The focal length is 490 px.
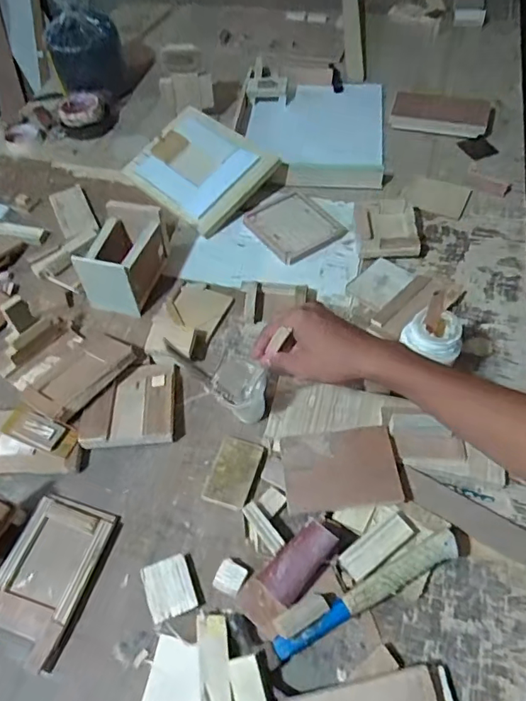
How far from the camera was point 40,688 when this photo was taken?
0.537 meters

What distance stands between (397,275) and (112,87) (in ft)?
3.034

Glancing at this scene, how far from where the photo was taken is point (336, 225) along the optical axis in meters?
0.955

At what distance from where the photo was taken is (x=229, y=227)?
0.976 meters

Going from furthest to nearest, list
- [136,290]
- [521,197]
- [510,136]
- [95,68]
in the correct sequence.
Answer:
[95,68] → [510,136] → [521,197] → [136,290]

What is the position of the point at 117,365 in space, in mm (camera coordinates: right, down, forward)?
(-225, 24, 740)

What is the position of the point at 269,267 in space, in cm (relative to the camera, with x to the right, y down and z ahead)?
(1.1, -15.4, 90.6)

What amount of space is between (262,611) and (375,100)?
1156 millimetres

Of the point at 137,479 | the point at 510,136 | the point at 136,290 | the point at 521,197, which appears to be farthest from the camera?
the point at 510,136

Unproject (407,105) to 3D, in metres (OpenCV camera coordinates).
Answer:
(0.330, -0.563, 1.146)

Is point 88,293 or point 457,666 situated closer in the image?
point 457,666

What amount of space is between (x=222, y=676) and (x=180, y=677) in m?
0.062

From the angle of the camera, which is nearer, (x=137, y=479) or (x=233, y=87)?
(x=137, y=479)

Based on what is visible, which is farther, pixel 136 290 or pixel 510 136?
pixel 510 136

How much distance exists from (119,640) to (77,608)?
0.066 m

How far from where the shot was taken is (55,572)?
592mm

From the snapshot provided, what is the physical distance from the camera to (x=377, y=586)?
22.14 inches

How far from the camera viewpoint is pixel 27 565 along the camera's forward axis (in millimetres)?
601

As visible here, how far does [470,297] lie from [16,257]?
0.865 m

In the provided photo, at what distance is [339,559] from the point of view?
58.4 cm

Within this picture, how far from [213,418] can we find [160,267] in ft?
1.027

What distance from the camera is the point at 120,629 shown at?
1.875ft

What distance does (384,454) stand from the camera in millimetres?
651
